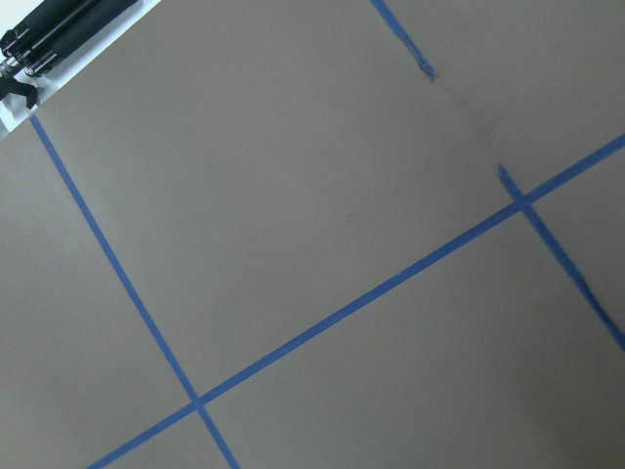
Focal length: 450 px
How far is the spot at (604, 226) from me, looking through this camera? Report lengths in inches. Reply in plain English. -> 15.9 inches, roughly.
Depth check: which is nearer the camera, the spot at (148, 42) or the spot at (37, 73)? Reply in plain English. -> The closer one is the spot at (148, 42).
closer to camera: the spot at (274, 315) or the spot at (568, 316)? Reply in plain English. -> That would be the spot at (568, 316).
